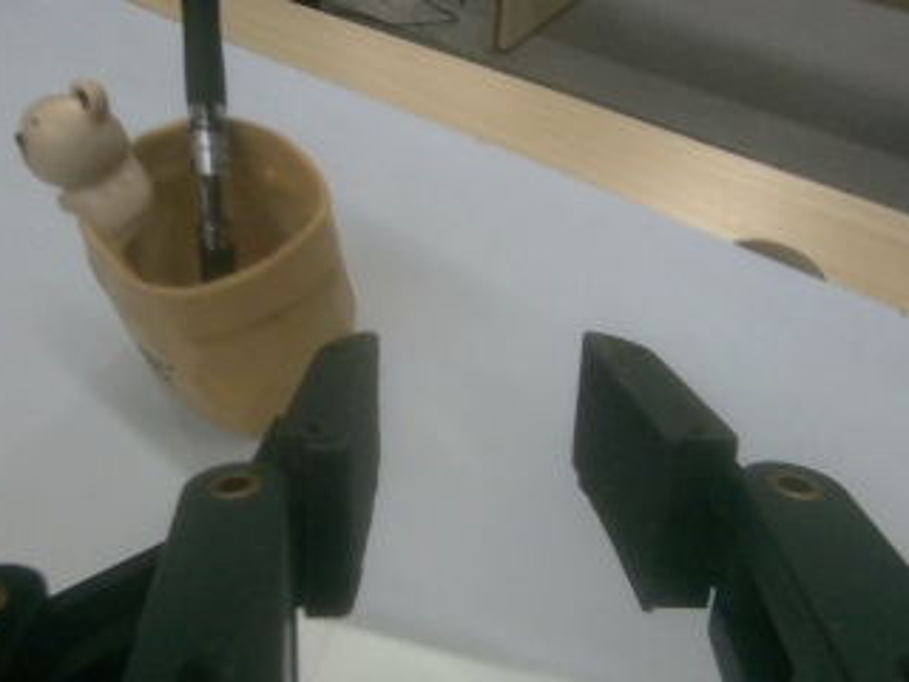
<question>Of the bear at [72, 140] and the black pen at [214, 163], which sits deeper in the scene?</question>
<answer>The black pen.</answer>
